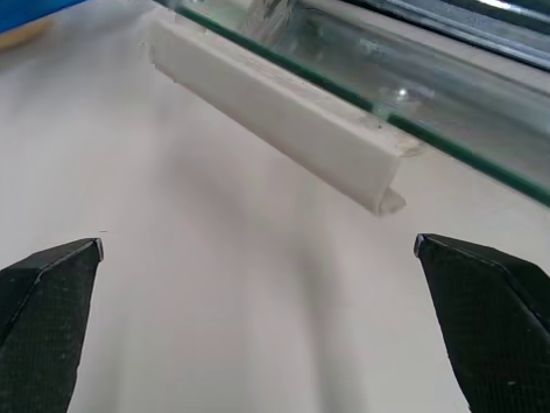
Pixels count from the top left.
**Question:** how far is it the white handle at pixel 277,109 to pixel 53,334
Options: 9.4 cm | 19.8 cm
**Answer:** 9.4 cm

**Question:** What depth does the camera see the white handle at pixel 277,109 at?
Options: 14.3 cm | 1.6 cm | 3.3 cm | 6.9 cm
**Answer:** 14.3 cm

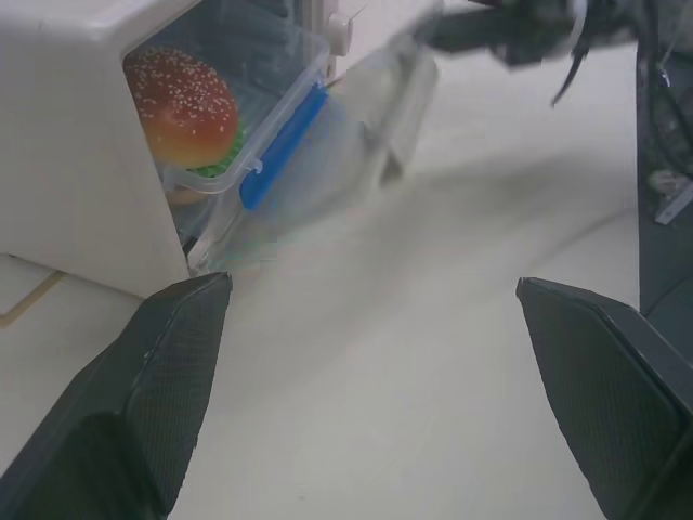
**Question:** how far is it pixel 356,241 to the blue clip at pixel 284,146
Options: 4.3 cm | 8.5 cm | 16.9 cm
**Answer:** 8.5 cm

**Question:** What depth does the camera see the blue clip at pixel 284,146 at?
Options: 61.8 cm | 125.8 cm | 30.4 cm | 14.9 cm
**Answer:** 30.4 cm

